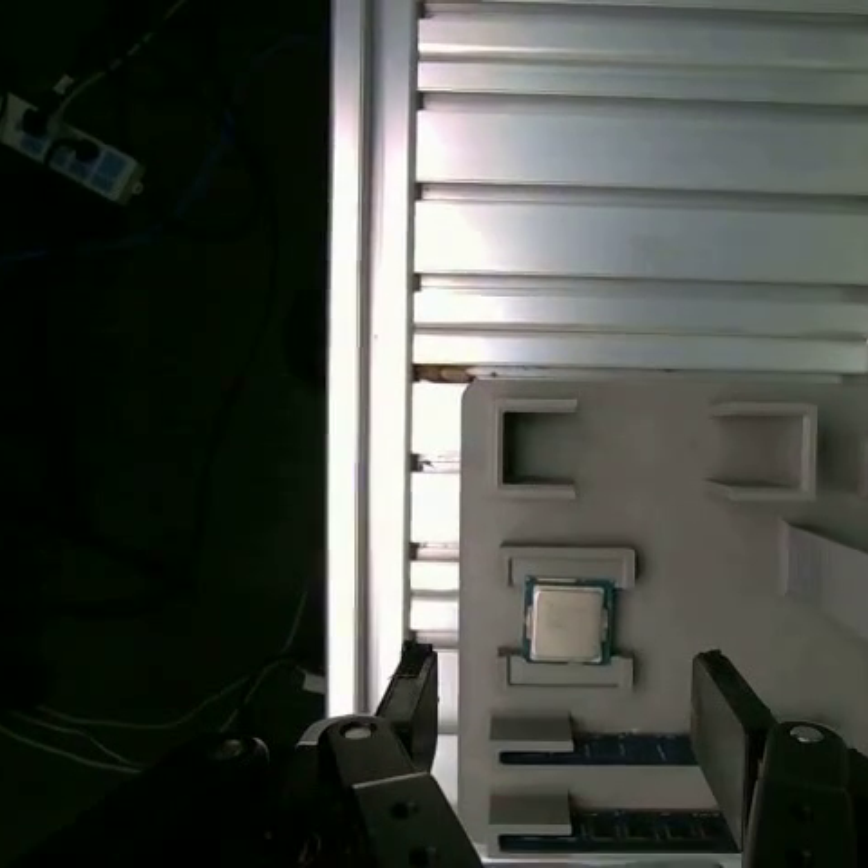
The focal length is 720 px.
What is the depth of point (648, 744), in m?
0.312
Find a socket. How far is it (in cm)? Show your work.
Location: (114, 172)
Edge pixels: (56, 171), (78, 129)
Span in the image = √((78 − 56)² + (171 − 129)²) = 47 px
True span ≈ 7.4 cm
Depth = focal length × true span ÷ span in the image = 720 × 7.4 ÷ 47 = 113.4 cm
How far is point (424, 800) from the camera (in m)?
0.088
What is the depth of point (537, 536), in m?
0.316
